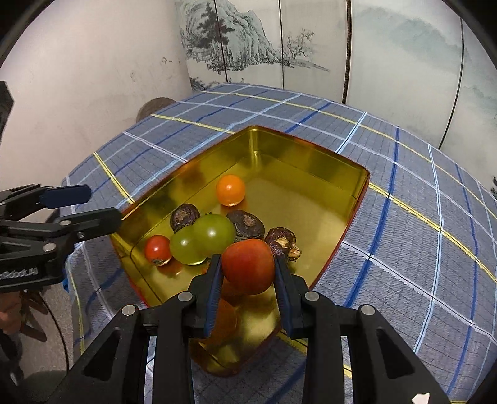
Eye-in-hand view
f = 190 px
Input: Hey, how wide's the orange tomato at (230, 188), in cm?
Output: approx. 3.2 cm
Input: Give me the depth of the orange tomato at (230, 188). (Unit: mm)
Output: approx. 203 mm
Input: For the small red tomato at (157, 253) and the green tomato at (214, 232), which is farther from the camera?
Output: the small red tomato
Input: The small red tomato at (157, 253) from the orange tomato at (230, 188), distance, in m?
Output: approx. 0.100 m
